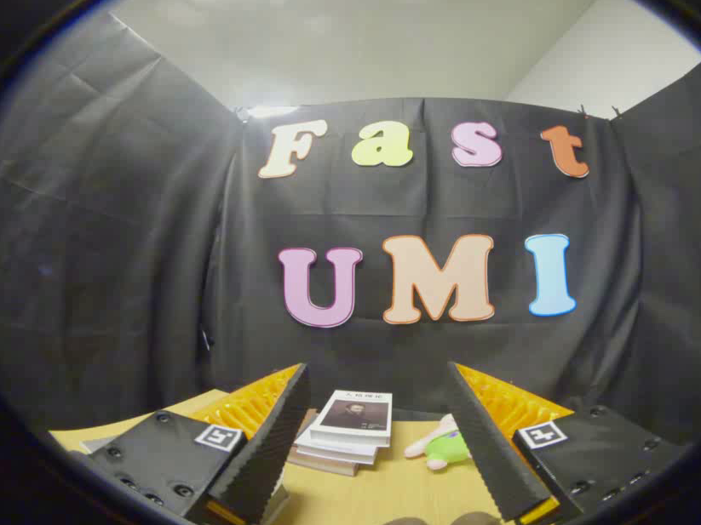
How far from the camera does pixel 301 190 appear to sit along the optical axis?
1.101m

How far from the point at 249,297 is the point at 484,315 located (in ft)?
2.822

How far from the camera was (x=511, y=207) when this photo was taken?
867mm

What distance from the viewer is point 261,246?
1.098 m

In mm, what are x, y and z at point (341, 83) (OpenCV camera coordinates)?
(-138, -1838, 2029)

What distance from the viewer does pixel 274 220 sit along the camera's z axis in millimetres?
1106

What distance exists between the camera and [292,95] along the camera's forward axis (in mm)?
2120

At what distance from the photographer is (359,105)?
113.8 centimetres

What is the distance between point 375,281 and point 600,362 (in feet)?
3.000

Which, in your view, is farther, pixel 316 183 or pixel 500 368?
pixel 316 183

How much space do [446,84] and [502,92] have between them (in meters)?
0.584

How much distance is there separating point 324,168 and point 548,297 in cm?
102.9

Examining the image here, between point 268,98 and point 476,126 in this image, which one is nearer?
point 476,126

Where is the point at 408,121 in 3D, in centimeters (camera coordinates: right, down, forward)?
(23.1, -70.0, 104.2)

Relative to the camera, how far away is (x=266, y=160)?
1191 millimetres

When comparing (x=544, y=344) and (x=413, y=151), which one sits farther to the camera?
(x=413, y=151)

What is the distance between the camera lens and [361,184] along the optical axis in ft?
3.388
